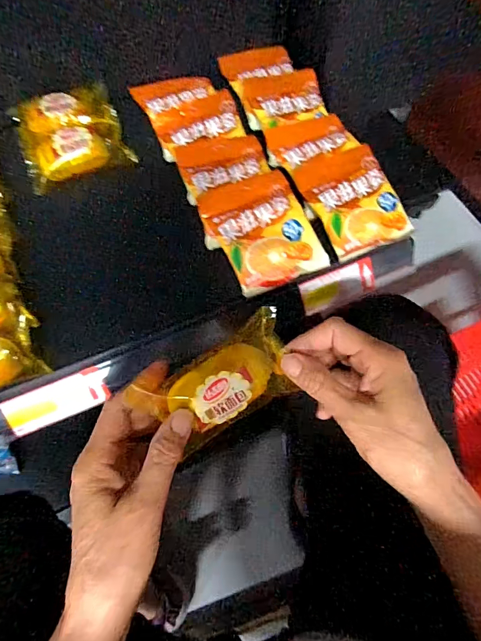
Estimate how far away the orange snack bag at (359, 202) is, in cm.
45.7
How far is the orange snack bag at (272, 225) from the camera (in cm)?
43.3
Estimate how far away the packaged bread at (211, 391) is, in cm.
28.1
